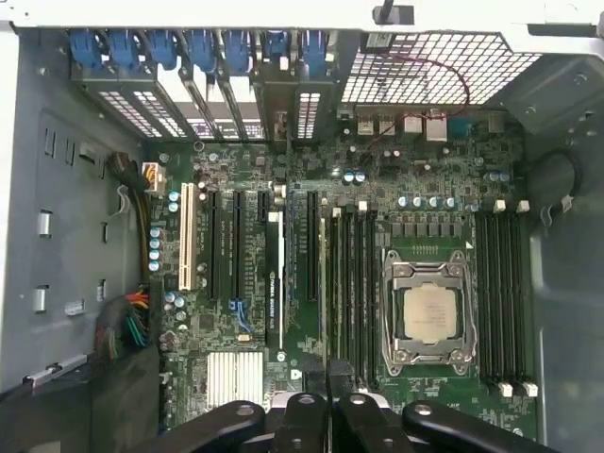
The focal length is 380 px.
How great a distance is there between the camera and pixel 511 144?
1.068ft

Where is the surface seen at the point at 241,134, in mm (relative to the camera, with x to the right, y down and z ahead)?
(-47, -78, 300)

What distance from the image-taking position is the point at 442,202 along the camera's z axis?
31.9 cm

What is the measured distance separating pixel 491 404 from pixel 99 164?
35.0 centimetres

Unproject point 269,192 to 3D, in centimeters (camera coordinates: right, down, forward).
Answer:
(-2.6, -3.3, 31.4)

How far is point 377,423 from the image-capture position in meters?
0.102

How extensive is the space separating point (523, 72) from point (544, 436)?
0.925 ft

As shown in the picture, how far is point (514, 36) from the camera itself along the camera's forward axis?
18.8 cm

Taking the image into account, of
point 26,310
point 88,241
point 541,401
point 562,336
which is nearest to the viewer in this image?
point 26,310

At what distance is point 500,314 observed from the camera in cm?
31.1

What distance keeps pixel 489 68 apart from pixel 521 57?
0.061ft

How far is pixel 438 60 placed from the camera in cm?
21.9

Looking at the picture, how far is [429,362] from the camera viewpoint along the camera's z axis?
30.2 cm

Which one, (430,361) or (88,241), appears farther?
(430,361)

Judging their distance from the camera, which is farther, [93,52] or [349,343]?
[349,343]

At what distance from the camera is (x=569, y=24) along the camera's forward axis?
0.191m

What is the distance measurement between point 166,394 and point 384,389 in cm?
17.7

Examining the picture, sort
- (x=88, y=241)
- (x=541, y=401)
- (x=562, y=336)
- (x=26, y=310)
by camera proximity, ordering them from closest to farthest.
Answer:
(x=26, y=310) → (x=88, y=241) → (x=562, y=336) → (x=541, y=401)

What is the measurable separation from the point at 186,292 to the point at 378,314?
0.159 meters

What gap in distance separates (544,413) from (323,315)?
0.197m

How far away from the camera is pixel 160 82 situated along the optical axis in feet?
0.703

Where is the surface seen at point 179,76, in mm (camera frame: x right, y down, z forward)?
(-68, -88, 210)

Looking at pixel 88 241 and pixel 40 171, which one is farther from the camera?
pixel 88 241
